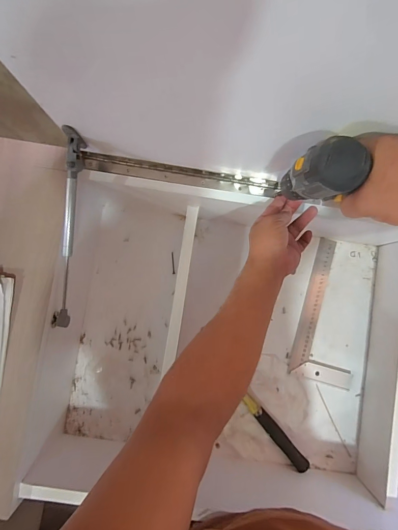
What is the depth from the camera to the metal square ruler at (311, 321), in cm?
67.5
